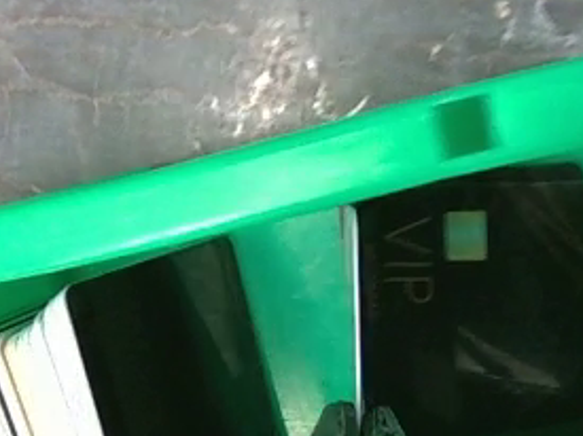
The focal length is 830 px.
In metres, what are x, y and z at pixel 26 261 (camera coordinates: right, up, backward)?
(-0.039, -0.007, -0.126)

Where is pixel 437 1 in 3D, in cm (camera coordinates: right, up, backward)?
(3.1, 4.5, -17.7)

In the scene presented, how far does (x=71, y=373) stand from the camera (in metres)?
0.155

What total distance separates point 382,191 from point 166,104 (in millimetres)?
103

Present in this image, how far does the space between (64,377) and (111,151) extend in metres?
0.068

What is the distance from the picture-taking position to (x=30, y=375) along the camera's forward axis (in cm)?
15.7

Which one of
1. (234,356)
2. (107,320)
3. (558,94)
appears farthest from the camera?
(234,356)

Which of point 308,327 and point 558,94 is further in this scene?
point 308,327

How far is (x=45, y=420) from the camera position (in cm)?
15.8

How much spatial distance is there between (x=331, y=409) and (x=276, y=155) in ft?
0.167

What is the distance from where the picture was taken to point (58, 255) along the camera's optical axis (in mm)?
124

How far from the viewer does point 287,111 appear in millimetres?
191

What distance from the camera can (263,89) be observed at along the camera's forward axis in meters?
0.192

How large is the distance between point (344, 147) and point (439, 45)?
8.0 centimetres

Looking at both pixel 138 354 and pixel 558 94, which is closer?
pixel 558 94

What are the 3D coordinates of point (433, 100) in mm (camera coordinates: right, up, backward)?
(18, 14, -104)

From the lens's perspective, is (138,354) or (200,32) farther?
(200,32)

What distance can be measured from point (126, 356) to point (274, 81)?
0.070m

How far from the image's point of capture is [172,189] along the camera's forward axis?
116 millimetres

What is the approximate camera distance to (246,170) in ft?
0.369

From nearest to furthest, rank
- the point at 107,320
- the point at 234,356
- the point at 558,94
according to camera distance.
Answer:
the point at 558,94, the point at 107,320, the point at 234,356

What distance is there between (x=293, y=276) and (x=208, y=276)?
0.020 meters

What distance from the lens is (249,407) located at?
19.5 centimetres
